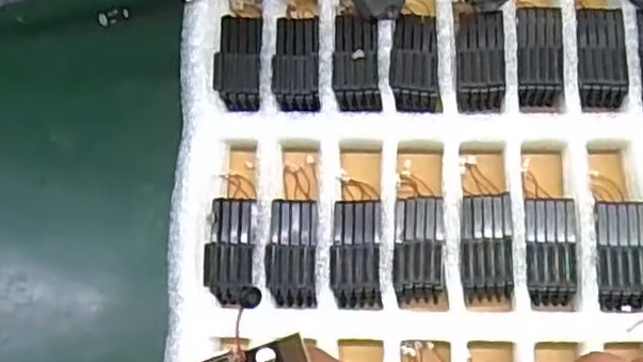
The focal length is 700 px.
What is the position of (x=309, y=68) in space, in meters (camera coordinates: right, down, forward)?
(-0.005, -0.046, 0.289)

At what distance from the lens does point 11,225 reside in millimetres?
345

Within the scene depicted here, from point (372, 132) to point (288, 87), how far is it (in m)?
0.040

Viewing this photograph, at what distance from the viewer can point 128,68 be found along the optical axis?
1.192 feet

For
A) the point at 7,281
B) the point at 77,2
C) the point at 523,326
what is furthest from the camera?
the point at 77,2

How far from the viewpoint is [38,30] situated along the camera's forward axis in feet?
1.221

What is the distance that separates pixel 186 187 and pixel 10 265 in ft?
0.386

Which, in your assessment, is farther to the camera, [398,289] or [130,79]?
[130,79]

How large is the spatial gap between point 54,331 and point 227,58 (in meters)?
0.151

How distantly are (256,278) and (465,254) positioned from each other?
0.080 meters

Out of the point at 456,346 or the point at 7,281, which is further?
the point at 7,281

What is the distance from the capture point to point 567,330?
0.835 ft

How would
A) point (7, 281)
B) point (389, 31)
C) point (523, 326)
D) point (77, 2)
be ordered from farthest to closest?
point (77, 2) → point (7, 281) → point (389, 31) → point (523, 326)

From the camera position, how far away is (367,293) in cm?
26.4

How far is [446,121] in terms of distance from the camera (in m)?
0.279

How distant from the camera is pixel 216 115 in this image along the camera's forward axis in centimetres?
28.8

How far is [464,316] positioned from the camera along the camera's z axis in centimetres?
26.1

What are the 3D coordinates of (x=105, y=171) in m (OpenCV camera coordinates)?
(-0.106, -0.005, 0.351)

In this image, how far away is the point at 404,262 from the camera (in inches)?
10.44

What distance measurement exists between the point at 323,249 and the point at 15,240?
0.165 meters

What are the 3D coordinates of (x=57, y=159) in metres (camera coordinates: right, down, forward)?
(-0.129, -0.010, 0.350)

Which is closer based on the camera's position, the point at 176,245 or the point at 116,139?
the point at 176,245

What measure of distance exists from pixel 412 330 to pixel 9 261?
19.9 cm
